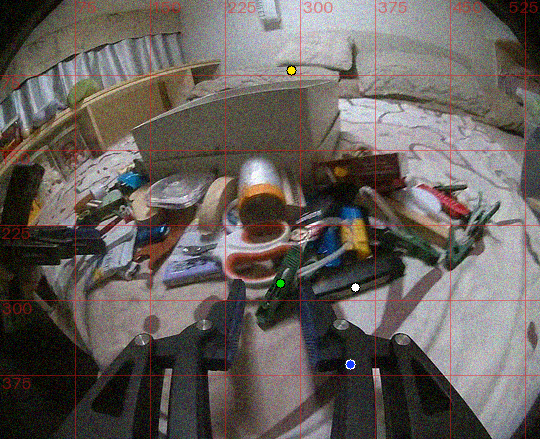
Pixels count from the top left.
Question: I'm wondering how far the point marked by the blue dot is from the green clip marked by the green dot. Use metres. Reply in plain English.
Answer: The segment joining the green clip marked by the green dot and the point marked by the blue dot has a length of 0.071 m.

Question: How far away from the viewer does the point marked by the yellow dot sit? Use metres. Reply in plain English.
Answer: By my estimate, the point marked by the yellow dot is 0.784 m from the camera.

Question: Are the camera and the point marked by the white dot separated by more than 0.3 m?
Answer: No.

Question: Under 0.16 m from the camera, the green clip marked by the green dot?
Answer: Yes.

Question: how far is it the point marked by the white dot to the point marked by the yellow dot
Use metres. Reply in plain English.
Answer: The Euclidean distance from the point marked by the white dot to the point marked by the yellow dot measures 1.056 m.

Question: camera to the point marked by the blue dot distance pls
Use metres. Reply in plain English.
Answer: The point marked by the blue dot appears at a camera distance of 0.056 m.

